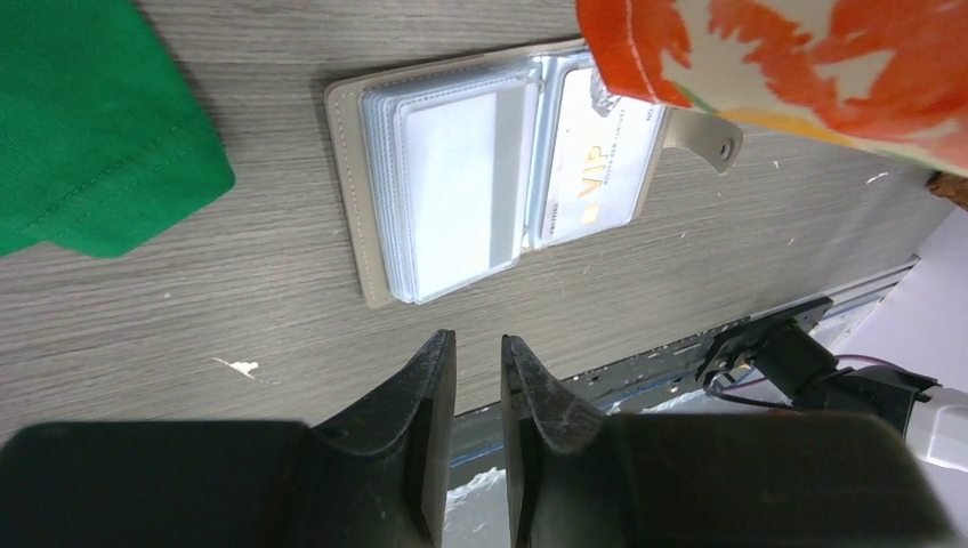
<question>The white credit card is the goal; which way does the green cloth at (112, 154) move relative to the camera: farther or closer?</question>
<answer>farther</answer>
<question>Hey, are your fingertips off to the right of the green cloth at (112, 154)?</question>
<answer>yes</answer>
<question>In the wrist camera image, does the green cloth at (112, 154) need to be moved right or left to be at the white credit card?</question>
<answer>right</answer>
